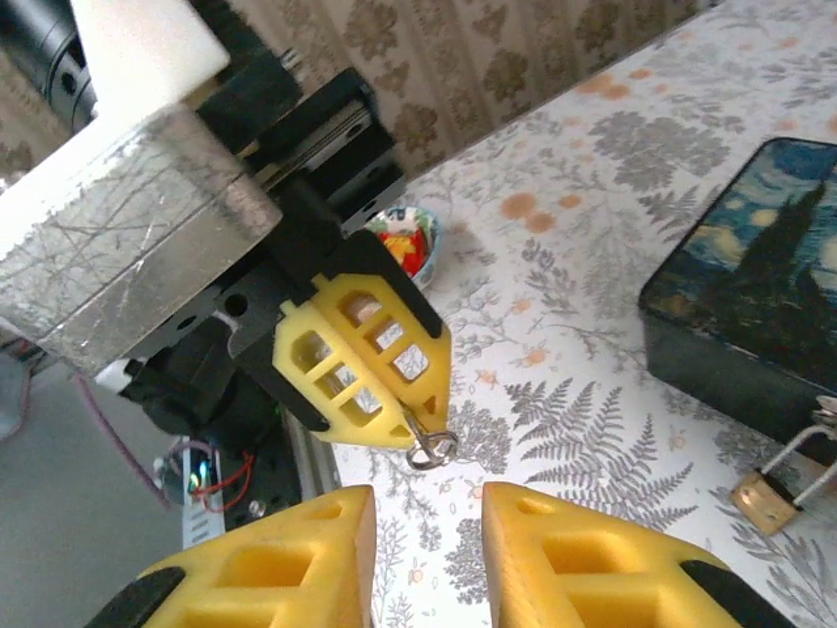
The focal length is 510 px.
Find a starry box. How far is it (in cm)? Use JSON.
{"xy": [739, 306], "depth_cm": 29.8}
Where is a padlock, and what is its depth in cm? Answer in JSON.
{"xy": [760, 496], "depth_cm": 29.2}
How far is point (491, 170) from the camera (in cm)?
60.7
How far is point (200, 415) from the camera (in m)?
0.395
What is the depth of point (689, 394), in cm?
36.1
